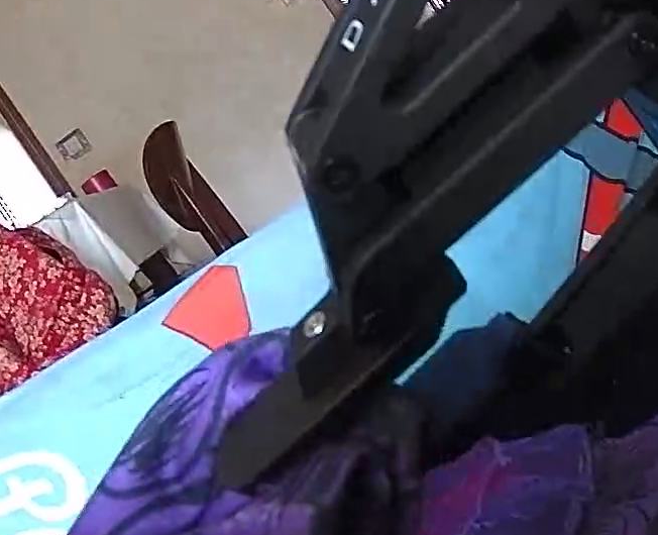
**Checking: how far is the red floral garment located at (6,305) from my camera right now? Answer in meters. Tell me briefly.**
1.33 m from the camera.

**How far do you reckon the light blue bed cover located at (16,446) is from the red floral garment located at (6,305)? Answer in meters. Tell me briefly.**
Roughly 0.96 m.

**What margin of depth does the point at (95,102) have over the point at (94,438)? Answer in meters. Tell me briefly.**
Close to 3.47 m.

**With the light blue bed cover located at (16,446) as zero, what's the depth of the point at (81,147)? Answer in meters. Tell me briefly.**
by 3.53 m

**How far does the point at (400,82) lie from the point of view of this shot? Answer in meters. Tell me briefly.**
Close to 0.11 m.

**What's the distance from my viewpoint to the point at (68,383)? Answer in meters. Tell me briefly.**
0.48 m or so.

**Is the separation between the point at (270,150) and the camera under 8.1 m?**
yes

